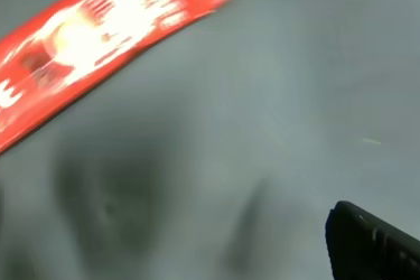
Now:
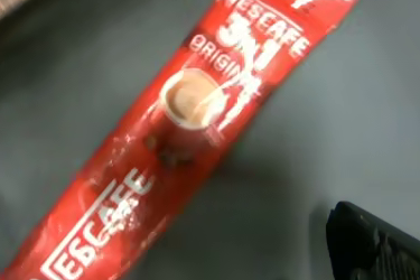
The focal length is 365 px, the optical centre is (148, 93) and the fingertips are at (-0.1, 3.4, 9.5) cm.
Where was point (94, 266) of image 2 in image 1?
out of view
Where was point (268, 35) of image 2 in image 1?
[153, 1]
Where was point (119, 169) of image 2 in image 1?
out of view
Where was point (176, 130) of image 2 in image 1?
[50, 60]
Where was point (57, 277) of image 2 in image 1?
out of view
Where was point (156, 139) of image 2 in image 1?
[34, 61]
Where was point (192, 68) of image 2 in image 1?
[78, 13]
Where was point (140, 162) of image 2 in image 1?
[13, 77]
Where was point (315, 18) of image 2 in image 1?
[195, 0]
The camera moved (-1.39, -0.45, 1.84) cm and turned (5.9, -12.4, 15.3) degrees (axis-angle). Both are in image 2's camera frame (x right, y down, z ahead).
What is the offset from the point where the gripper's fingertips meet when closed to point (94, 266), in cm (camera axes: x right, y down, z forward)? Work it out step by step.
Match in image 1: out of view, so can't triangulate
Depth by eye ≈ 10.0 cm
Right of the camera = (x − centre x) × depth / focal length = (94 − 148) × 10.0 / 365 = -1.5 cm
Down from the camera = (y − centre y) × depth / focal length = (266 − 93) × 10.0 / 365 = 4.7 cm
From the fingertips = (right, down, depth) − fingertips = (-1.5, 4.7, 10.0) − (-0.1, 3.4, 9.5) = (-1.4, 1.3, 0.5) cm
Would closing now pinch that exact spot? maybe
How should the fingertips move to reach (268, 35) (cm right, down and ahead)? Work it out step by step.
Match in image 1: (153, 1)
Lens distortion: small
With the camera's turn undone = (153, 1) rotated by (-5.9, 12.4, -15.3) degrees = (212, 30)
Parallax in x = 212 − 268 = -56 px
Pixels from centre = 212 − 148 = 64 px
Depth = (focal length × move right − pixels from centre × move ahead) / parallax = (365 × (-1.39) − 64 × 1.84) / (-56) = (-507.35 − 117.76) / (-56) = -625.11 / (-56) = 11.2 cm
Right of the camera = (x − centre x) × depth / focal length = (268 − 148) × 11.2 / 365 = 3.7 cm
Down from the camera = (y − centre y) × depth / focal length = (35 − 93) × 11.2 / 365 = -1.8 cm
From the fingertips = (right, down, depth) − fingertips = (3.7, -1.8, 11.2) − (-0.1, 3.4, 9.5) = (3.8, -5.2, 1.7) cm
Would closing now pinch that exact spot? no
